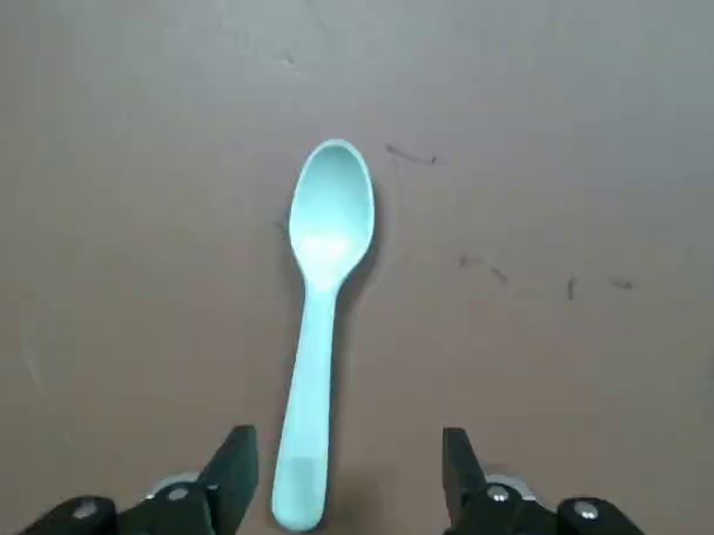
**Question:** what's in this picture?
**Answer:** a pale mint spoon lies on a brownish surface with a few dark marks, and two black gripper fingers show at the bottom edge.

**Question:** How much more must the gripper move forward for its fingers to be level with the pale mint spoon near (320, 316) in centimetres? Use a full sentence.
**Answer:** The remaining forward travel before the fingers are even with the pale mint spoon near (320, 316) is 2.4 centimetres.

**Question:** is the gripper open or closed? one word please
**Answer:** open

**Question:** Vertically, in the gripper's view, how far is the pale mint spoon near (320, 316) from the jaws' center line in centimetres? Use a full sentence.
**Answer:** For the arm to point straight at the pale mint spoon near (320, 316), its up/down shift in the gripper's own frame is 4.0 centimetres up.

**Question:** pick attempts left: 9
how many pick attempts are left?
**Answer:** 9 attempts left

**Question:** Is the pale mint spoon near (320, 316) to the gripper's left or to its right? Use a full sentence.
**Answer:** To line up with the pale mint spoon near (320, 316), the gripper must shift left.

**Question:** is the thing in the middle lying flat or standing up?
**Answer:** it's lying flat.

